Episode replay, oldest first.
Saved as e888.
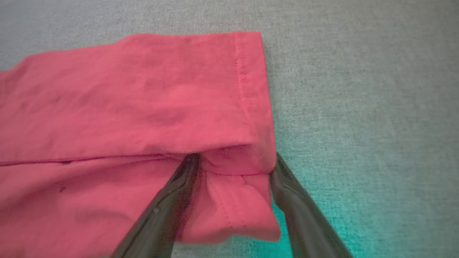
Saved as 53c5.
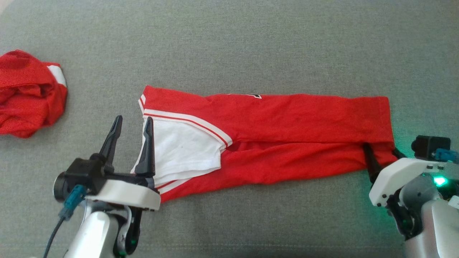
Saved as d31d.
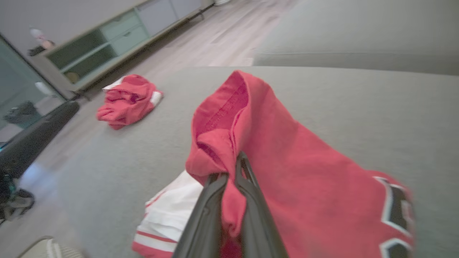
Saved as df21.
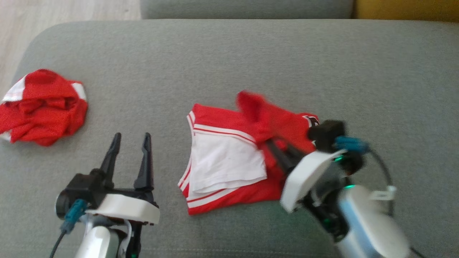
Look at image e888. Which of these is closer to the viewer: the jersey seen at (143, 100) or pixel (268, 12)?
The jersey seen at (143, 100)
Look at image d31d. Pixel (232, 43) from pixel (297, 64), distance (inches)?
52 inches
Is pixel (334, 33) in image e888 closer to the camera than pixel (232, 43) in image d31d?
Yes
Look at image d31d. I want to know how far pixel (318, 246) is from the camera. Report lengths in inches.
5 inches
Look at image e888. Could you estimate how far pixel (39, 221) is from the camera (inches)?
4 inches
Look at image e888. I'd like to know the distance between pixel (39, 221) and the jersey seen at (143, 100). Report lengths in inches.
4 inches
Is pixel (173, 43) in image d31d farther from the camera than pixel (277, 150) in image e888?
Yes
